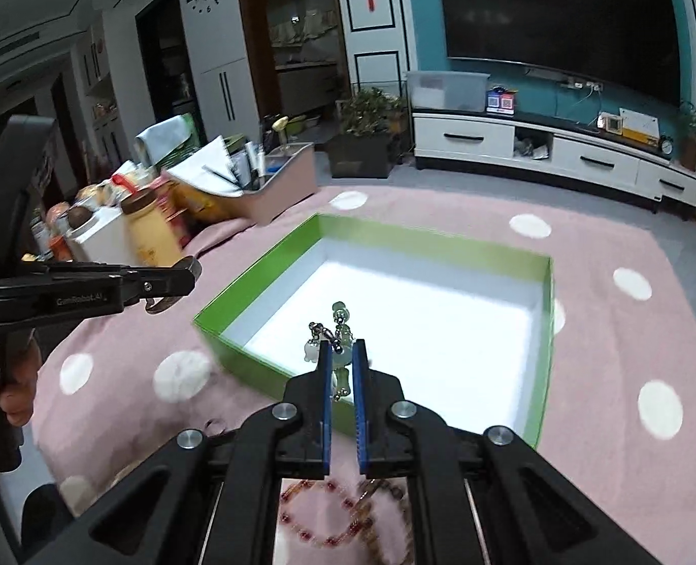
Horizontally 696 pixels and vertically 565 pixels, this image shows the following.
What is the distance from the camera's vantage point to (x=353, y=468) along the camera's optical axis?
0.678 feet

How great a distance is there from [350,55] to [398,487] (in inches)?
91.29

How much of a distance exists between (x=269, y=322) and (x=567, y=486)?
32.3 cm

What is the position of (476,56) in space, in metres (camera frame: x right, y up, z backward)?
(0.790, 1.358, -1.402)

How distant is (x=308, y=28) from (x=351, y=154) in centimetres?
284.3

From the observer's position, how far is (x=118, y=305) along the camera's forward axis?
120mm

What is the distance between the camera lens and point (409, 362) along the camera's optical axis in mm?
277

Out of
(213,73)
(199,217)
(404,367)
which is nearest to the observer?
(404,367)

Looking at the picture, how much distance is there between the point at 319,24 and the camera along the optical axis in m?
2.932

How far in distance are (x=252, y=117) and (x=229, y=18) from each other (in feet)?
3.321

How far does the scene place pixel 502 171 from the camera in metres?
1.613

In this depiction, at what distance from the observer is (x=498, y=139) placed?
1479 millimetres

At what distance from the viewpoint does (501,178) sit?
163.3cm

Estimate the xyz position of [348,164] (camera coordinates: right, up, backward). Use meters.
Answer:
(0.001, 0.716, -1.799)

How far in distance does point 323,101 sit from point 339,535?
397.5 centimetres

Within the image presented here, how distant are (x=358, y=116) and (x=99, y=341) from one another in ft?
6.328

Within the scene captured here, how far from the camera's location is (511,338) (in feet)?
0.911

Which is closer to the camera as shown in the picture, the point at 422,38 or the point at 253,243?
the point at 253,243

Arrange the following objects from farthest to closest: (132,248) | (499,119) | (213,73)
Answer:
(213,73)
(499,119)
(132,248)

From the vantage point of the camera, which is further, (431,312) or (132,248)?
(132,248)

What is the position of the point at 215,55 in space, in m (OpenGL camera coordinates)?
(-1.212, 2.064, -2.107)

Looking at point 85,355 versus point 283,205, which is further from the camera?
point 283,205

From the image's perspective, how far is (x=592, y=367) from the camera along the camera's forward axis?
9.06 inches
